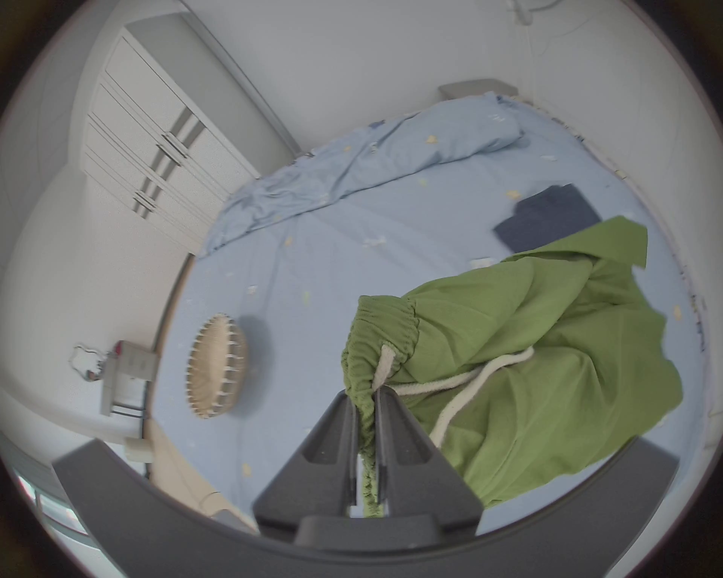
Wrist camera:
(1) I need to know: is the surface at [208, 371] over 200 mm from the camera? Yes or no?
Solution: Yes
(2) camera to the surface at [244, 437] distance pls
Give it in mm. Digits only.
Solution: 344
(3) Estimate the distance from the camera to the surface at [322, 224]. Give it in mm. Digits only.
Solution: 544
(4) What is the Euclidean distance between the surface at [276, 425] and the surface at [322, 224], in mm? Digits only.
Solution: 516
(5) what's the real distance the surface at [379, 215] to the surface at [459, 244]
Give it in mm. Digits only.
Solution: 211
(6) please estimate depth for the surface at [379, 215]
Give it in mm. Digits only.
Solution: 462
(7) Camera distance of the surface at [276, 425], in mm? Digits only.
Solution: 329
